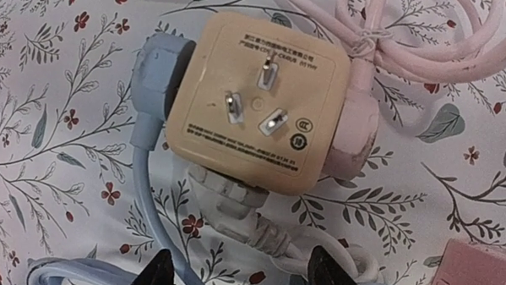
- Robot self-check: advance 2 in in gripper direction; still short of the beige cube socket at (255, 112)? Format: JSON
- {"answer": false}
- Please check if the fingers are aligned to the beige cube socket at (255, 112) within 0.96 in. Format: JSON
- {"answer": false}
